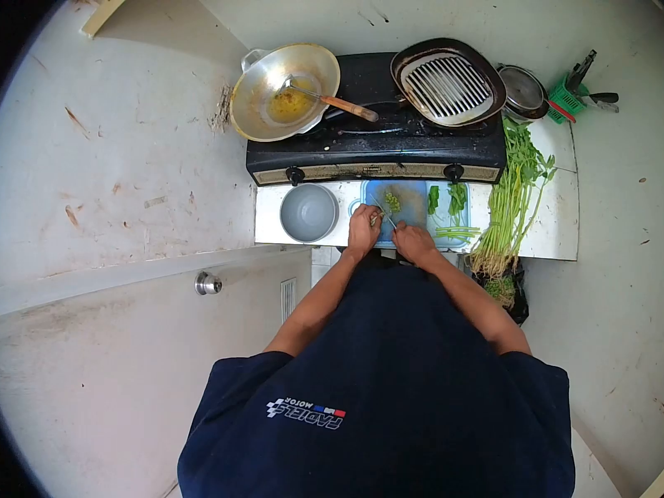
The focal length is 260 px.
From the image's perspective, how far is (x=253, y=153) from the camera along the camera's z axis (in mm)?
666

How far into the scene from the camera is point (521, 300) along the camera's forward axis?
92.3 centimetres

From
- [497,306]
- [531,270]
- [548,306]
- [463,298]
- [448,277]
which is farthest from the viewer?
[531,270]

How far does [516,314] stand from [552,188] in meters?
0.673

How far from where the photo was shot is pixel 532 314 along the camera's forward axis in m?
0.822

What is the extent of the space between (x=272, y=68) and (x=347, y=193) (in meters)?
0.439

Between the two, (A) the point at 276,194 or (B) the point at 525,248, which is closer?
(B) the point at 525,248

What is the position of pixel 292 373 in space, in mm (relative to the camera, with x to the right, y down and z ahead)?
(-48, 142, 268)

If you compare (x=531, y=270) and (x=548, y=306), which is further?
(x=531, y=270)

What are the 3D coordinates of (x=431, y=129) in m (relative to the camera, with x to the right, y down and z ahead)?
(0.237, -0.300, 0.551)

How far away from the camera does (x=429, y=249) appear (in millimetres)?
549

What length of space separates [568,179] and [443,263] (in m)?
0.599

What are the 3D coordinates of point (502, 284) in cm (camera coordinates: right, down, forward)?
(77.4, 15.7, 96.9)

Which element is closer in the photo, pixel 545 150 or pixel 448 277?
pixel 448 277

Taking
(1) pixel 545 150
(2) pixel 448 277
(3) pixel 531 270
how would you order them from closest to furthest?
1. (2) pixel 448 277
2. (1) pixel 545 150
3. (3) pixel 531 270

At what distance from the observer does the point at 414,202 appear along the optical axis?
661 millimetres

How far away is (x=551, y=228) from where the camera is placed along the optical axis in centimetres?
57.6

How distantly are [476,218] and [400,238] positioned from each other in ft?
0.852

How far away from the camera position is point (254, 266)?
0.964m

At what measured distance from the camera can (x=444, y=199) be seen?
659mm

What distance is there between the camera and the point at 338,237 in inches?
29.11

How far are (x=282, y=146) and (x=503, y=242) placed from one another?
668 mm

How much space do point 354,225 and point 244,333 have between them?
63.9cm
